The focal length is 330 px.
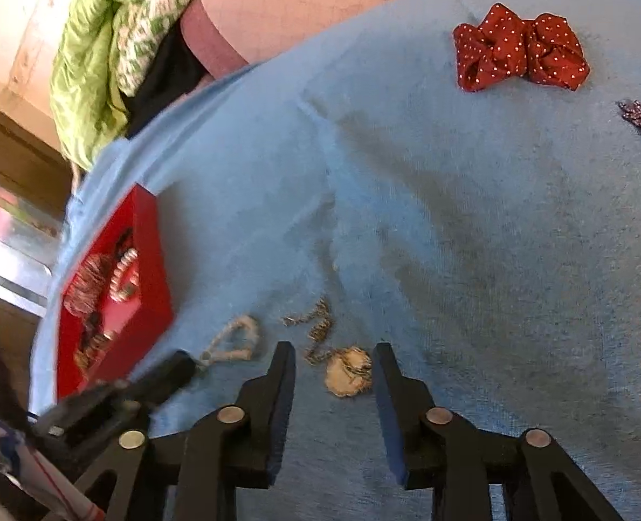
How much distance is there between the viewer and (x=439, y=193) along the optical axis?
164 mm

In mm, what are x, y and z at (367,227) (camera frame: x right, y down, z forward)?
(26, -18, 182)

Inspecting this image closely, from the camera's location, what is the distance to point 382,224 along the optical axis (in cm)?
17.7

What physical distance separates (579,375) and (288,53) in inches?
19.19

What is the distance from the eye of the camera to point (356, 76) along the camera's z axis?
0.262 metres

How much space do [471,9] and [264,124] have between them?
0.240m

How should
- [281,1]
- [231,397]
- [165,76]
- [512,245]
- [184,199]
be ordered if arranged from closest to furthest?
[512,245] → [231,397] → [184,199] → [281,1] → [165,76]

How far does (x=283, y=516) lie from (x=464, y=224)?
172mm

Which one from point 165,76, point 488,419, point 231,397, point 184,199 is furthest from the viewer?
point 165,76

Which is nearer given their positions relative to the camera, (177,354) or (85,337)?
(177,354)

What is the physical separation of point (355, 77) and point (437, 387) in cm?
25.8

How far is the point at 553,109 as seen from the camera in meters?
0.140

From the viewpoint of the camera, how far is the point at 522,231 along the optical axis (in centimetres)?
13.0

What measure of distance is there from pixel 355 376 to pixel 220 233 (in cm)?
17.4

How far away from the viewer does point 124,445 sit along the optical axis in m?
0.063

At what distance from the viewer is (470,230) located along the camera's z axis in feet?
0.478

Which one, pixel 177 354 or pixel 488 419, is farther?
pixel 177 354

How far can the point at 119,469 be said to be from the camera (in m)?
0.055

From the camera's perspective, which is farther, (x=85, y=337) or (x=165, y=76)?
(x=165, y=76)

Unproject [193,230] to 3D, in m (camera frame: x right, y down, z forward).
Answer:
(-0.121, -0.029, 0.299)

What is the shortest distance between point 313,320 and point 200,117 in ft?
1.337

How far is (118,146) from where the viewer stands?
59.2 centimetres

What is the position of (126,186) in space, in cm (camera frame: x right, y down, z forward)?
(-33.6, -12.8, 49.4)
